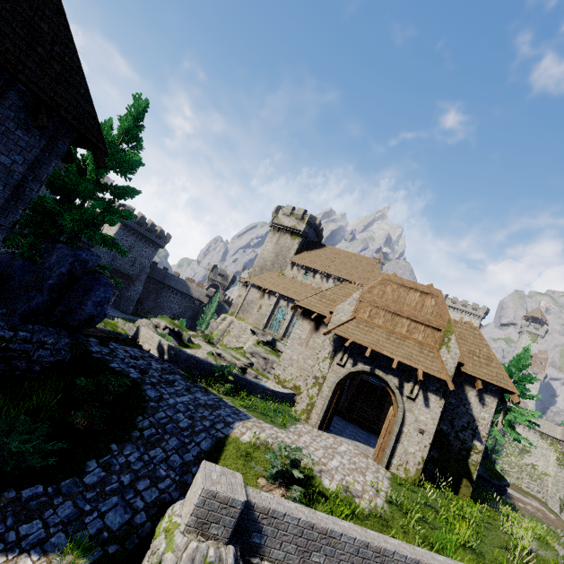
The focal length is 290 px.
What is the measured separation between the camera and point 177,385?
37.3ft

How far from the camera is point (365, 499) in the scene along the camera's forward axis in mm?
9211

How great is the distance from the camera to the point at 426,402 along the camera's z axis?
1359 centimetres

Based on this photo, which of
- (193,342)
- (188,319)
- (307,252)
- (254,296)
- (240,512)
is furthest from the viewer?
(188,319)

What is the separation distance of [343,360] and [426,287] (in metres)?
5.87

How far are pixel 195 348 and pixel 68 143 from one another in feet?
81.6

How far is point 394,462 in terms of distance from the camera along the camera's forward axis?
522 inches

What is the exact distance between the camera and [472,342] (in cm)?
1710

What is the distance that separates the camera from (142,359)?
12360mm

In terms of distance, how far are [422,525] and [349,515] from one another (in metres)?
2.94

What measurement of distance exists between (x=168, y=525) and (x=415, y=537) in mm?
7503

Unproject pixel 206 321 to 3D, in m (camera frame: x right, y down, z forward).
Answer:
(-15.38, 8.12, 58.58)

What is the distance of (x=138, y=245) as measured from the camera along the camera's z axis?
176ft

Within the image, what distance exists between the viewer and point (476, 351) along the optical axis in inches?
654

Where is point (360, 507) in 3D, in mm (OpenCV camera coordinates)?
(2278, 6604, 8382)

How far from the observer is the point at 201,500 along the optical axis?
567 cm

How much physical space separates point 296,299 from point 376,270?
13112mm

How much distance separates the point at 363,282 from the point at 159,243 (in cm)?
4029

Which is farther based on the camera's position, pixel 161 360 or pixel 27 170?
pixel 161 360

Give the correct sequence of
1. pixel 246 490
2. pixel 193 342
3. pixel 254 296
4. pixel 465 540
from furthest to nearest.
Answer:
pixel 254 296 → pixel 193 342 → pixel 465 540 → pixel 246 490

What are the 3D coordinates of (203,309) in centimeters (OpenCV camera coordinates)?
(-1752, 624, 6370)

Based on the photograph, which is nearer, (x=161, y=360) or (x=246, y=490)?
(x=246, y=490)

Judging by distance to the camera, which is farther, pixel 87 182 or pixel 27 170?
pixel 87 182
